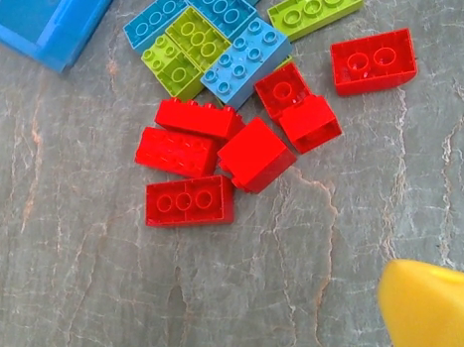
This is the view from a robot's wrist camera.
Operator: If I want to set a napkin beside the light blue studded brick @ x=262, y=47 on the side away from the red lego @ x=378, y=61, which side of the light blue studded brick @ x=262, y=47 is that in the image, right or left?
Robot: Left.
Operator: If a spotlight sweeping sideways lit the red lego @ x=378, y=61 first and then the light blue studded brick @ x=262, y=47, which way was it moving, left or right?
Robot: Left.
